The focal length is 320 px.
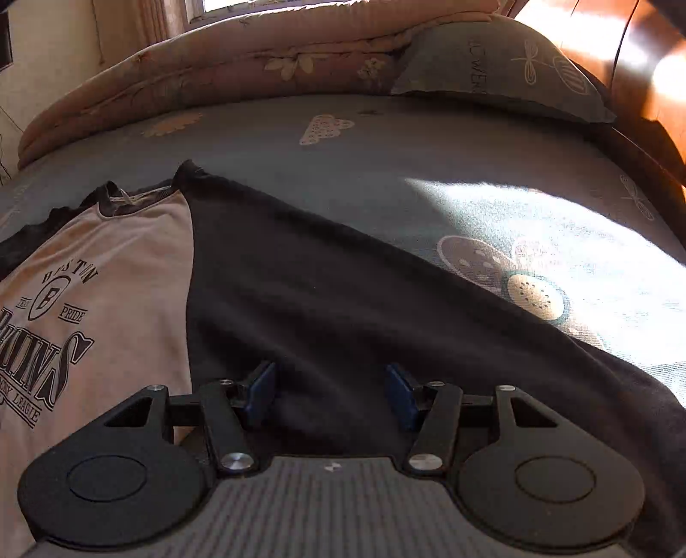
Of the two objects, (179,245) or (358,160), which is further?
(358,160)

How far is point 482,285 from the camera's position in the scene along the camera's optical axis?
206 millimetres

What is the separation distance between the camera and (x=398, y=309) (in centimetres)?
19.0

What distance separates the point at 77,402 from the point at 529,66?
737 mm

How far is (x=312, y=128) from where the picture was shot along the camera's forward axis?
0.423 m

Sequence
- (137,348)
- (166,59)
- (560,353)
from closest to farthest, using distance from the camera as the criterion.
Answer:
(560,353), (137,348), (166,59)

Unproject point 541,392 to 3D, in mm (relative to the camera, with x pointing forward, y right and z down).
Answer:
(138, 112, 52)

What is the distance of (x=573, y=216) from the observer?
0.256m

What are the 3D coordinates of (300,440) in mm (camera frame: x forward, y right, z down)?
(138, -15, 67)

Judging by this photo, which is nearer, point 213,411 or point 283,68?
point 213,411

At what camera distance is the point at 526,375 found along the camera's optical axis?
0.147m

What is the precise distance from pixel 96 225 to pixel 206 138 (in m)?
0.242

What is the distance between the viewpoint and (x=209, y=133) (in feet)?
1.556

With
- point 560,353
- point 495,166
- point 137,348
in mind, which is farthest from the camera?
point 495,166

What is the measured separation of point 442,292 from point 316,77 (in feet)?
2.005

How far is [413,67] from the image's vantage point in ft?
1.515

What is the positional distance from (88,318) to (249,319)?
0.463ft

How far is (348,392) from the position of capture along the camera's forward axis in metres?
0.154

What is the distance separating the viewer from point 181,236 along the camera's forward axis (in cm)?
25.3

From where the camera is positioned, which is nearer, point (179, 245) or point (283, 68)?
point (179, 245)

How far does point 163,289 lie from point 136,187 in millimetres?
248

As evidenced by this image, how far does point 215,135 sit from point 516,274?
0.486m

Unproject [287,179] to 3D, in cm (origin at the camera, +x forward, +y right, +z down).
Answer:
(31.7, -4.7, -12.2)
